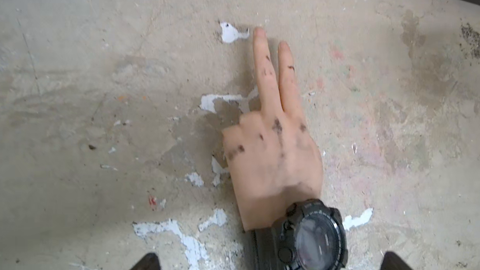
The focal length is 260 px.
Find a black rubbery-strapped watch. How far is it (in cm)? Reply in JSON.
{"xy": [295, 253], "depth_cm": 16.0}
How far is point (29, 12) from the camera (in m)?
0.204
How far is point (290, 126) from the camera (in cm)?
20.7
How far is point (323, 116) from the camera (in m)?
0.278
